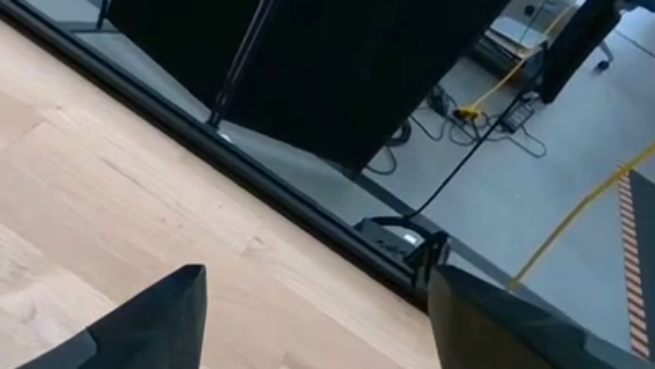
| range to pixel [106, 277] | 35.3 cm |
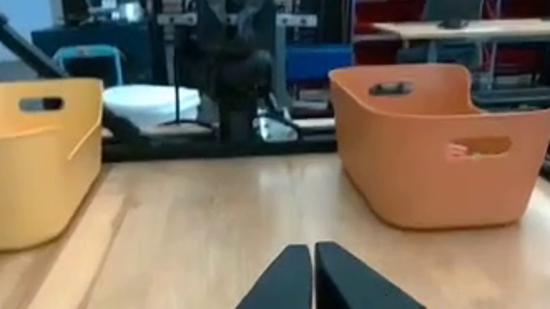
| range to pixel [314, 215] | 57.1 cm |
